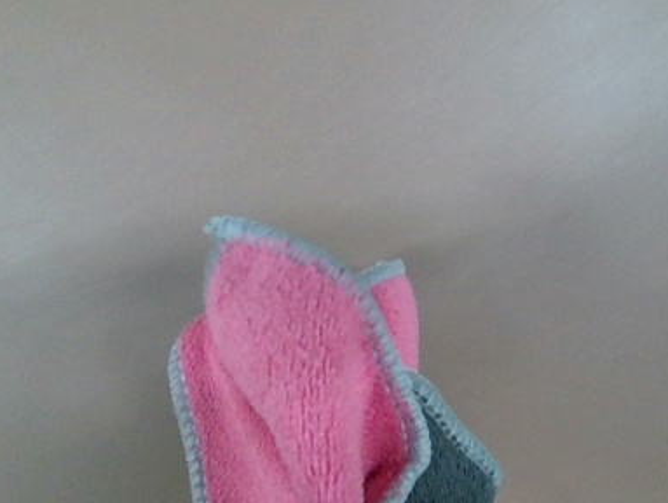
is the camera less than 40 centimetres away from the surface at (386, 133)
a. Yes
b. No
a.
